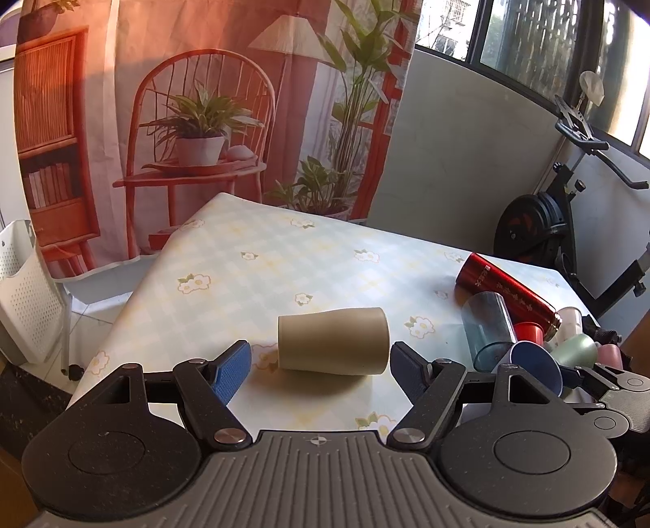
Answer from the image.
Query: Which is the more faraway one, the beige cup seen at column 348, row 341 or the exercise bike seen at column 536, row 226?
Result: The exercise bike is more distant.
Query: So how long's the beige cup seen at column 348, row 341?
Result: Best guess, 10.3cm.
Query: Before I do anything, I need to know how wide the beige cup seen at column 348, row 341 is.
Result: About 6.2cm across.
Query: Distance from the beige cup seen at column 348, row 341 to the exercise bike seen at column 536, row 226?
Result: Looks like 132.8cm.
